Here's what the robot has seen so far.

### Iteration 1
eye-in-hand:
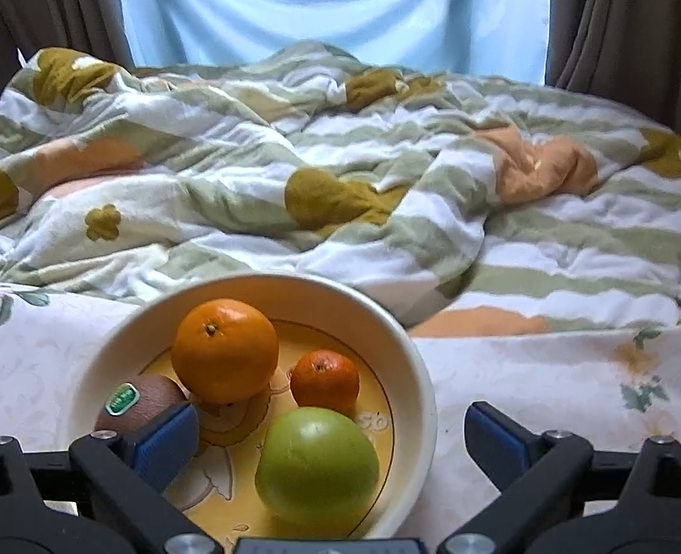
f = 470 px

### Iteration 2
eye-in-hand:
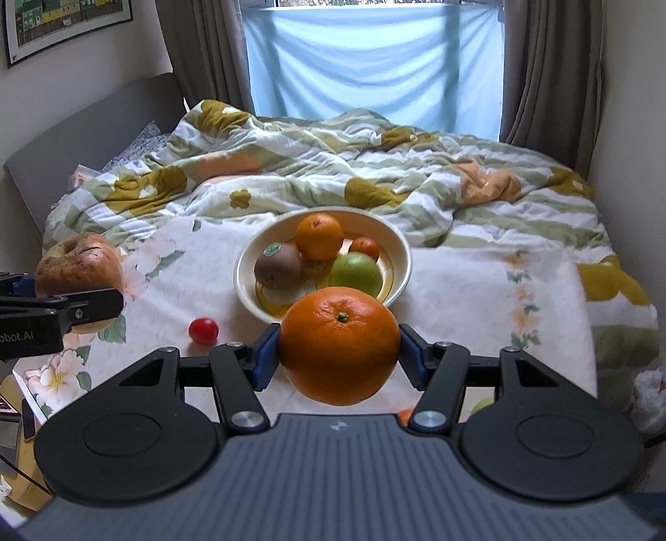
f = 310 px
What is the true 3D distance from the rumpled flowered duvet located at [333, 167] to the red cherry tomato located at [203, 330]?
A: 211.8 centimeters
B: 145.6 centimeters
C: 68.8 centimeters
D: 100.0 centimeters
C: 68.8 centimeters
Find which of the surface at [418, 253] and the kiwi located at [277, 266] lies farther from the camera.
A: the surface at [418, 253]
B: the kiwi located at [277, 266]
A: the surface at [418, 253]
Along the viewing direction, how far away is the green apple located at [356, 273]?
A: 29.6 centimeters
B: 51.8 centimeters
A: 29.6 centimeters
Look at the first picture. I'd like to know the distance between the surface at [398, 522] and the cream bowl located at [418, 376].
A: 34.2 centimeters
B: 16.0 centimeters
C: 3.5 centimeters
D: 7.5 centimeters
D: 7.5 centimeters
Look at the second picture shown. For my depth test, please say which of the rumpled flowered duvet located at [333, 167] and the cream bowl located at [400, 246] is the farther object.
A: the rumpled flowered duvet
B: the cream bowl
A: the rumpled flowered duvet
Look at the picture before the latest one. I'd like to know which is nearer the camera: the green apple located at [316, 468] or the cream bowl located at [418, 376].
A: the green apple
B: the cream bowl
A: the green apple
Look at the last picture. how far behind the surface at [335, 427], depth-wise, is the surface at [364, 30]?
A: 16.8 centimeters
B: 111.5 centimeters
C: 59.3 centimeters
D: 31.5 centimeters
B: 111.5 centimeters
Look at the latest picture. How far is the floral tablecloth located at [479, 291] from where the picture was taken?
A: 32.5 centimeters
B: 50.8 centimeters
A: 32.5 centimeters
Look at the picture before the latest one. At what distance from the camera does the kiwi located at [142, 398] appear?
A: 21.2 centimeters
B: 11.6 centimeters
A: 21.2 centimeters
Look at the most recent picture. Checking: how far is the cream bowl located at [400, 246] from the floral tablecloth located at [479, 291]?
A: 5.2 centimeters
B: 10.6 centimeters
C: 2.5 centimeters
B: 10.6 centimeters
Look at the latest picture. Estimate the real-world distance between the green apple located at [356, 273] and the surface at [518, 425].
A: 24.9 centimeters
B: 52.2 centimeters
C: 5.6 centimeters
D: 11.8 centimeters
A: 24.9 centimeters
